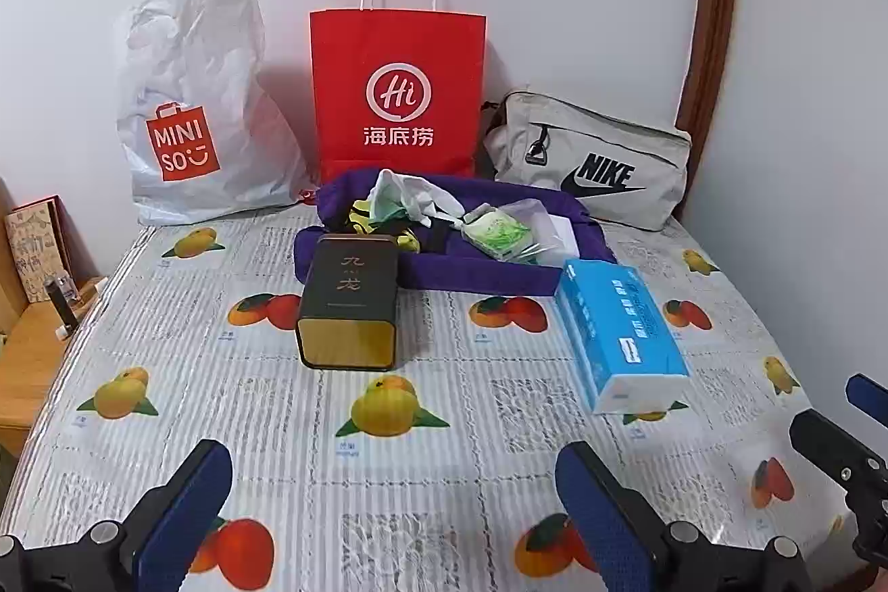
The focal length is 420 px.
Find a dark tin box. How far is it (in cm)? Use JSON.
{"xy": [349, 309], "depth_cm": 32.3}
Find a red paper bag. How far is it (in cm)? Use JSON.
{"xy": [398, 90], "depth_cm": 48.4}
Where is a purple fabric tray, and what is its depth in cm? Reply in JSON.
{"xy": [489, 272], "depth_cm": 42.2}
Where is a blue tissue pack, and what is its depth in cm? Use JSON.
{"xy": [621, 333], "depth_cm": 31.9}
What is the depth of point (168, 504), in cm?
7.4
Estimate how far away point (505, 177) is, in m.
0.596
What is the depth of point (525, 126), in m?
0.549
